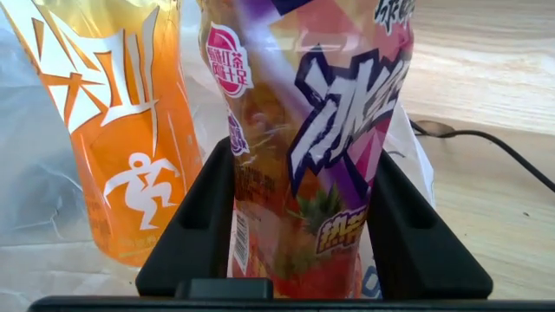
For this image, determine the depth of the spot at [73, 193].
7.8 inches
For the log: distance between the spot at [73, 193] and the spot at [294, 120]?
7.7 inches
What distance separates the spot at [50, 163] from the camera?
7.6 inches
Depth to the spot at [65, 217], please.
7.5 inches
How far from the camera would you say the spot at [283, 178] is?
3.3 inches
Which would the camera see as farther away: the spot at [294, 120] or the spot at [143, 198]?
The spot at [143, 198]
